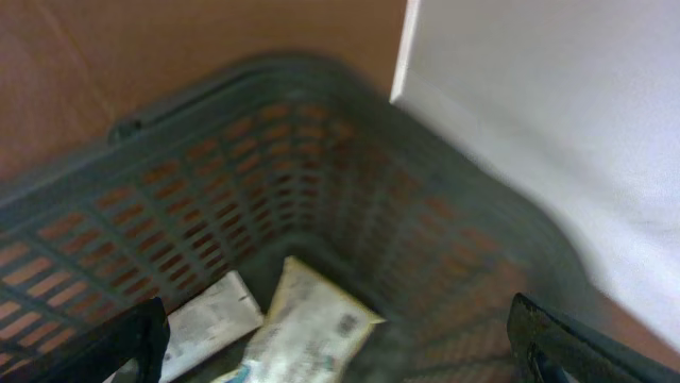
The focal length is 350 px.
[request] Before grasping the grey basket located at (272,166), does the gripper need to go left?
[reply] yes
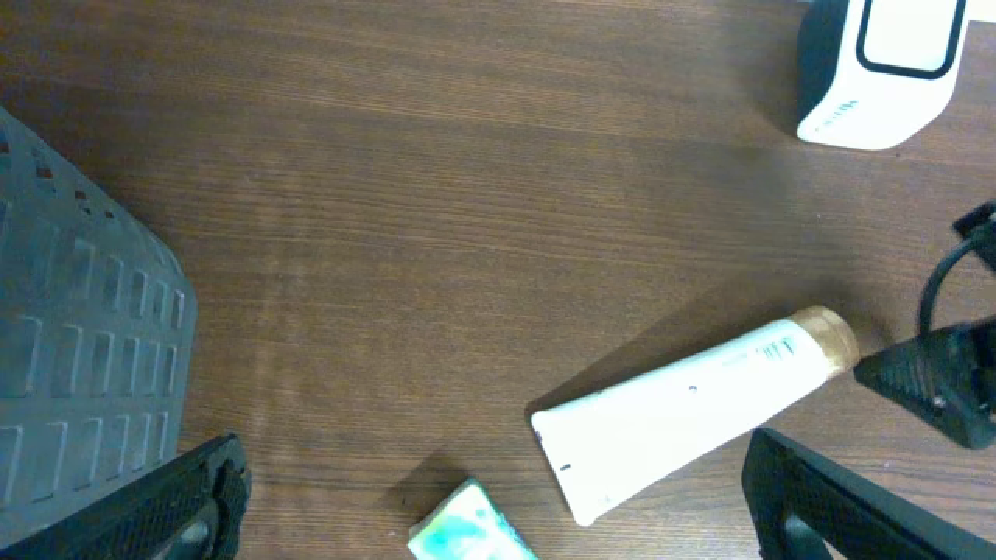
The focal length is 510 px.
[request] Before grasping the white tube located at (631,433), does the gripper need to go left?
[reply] no
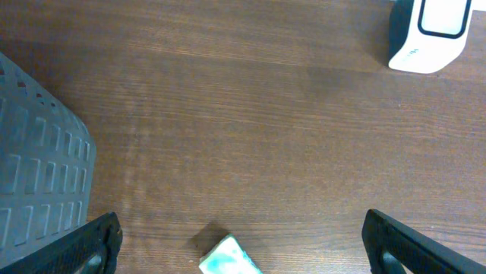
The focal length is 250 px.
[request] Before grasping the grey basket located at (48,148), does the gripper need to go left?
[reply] yes
